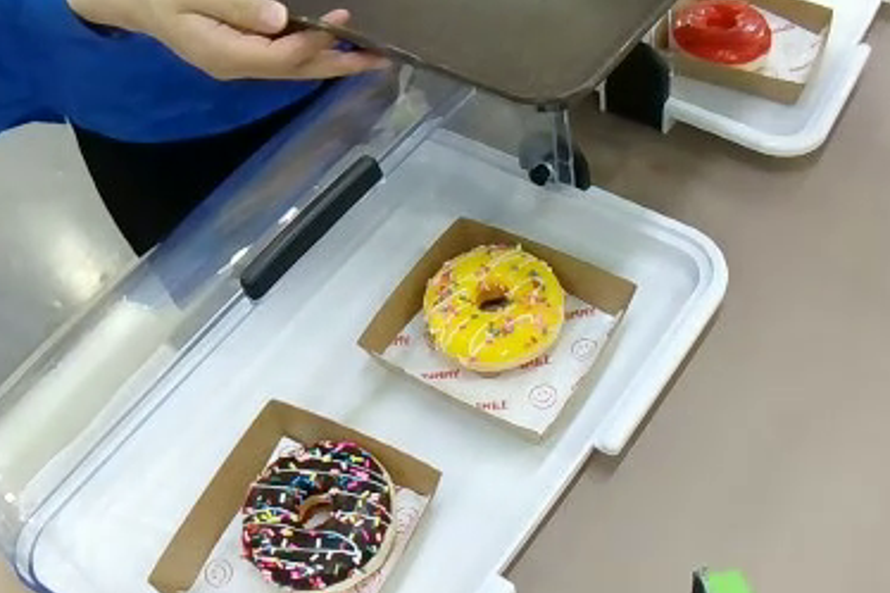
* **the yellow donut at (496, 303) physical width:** 90 mm
